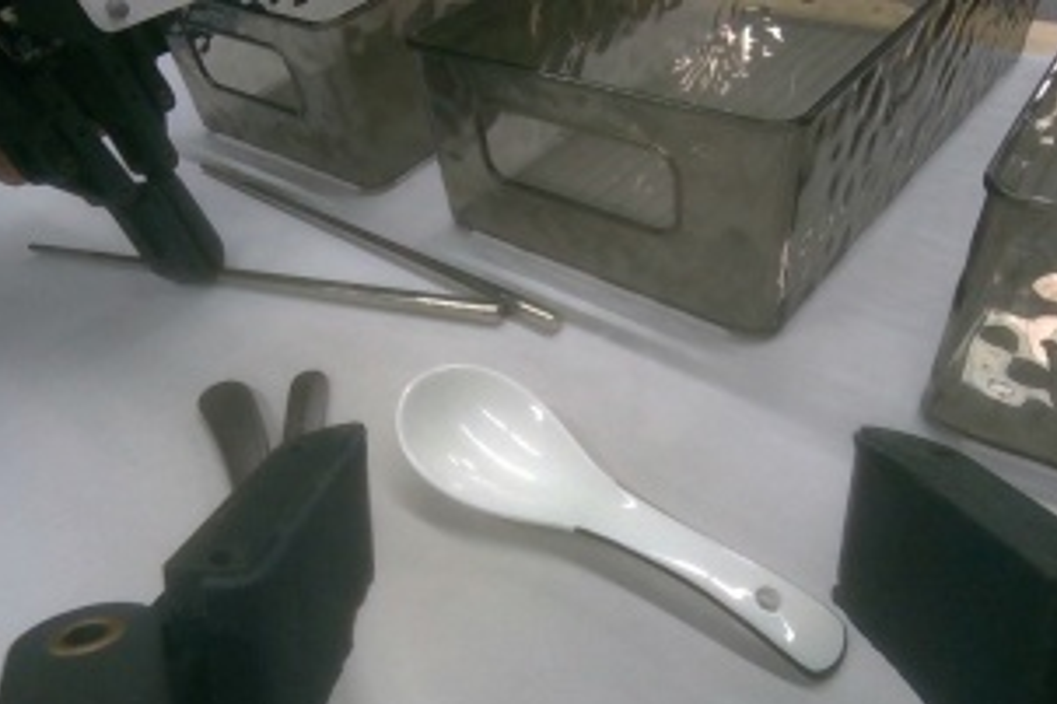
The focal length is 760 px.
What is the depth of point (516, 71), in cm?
24.4
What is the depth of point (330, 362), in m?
0.273
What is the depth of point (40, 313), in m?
0.317
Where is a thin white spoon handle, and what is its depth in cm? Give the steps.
Location: (778, 611)
Opposite edges: (610, 509), (842, 654)
Span in pixels = sqrt((842 - 610)^2 + (654 - 509)^2) = 274 px
Actual span: about 6.7 cm
Depth = focal length * actual span / span in pixels = 760 * 6.7 / 274 = 18.6 cm
